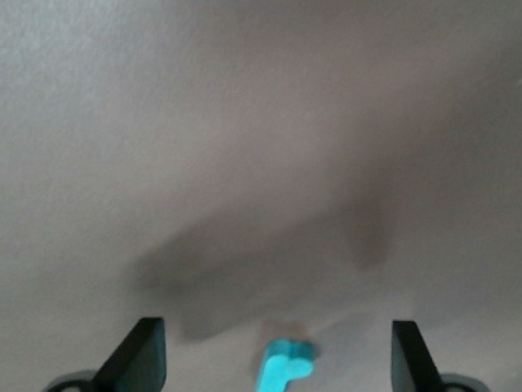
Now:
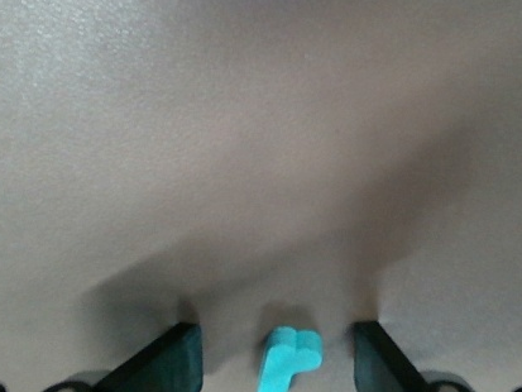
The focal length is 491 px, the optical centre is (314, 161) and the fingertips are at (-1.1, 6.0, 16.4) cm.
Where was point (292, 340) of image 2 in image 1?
[287, 350]
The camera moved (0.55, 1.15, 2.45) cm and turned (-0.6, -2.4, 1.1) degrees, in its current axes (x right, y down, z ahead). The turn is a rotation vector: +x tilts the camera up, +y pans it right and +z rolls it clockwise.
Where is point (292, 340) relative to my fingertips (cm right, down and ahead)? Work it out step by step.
In image 1: (287, 350)
Lens distortion: small
Corrected for the turn = (287, 350) rotated by (0.6, 2.4, -1.1) degrees = (311, 344)
Disparity in x = 311 - 292 = 19 px
Pixels from centre = 311 - 314 = -3 px
Depth = (focal length * move right - pixels from centre * move ahead) / disparity = (491 * 0.55 - (-3) * 2.45) / 19 = (270.05 - (-7.35)) / 19 = 277.4 / 19 = 14.6 cm
Right of the camera = (x - centre x) * depth / focal length = (292 - 314) * 14.6 / 491 = -0.7 cm
Down from the camera = (y - centre y) * depth / focal length = (340 - 161) * 14.6 / 491 = 5.3 cm
Offset = (right, down, depth) - fingertips = (-0.7, 5.3, 14.6) - (-1.1, 6.0, 16.4) = (0.4, -0.7, -1.8) cm
Would closing now pinch that exact spot? yes
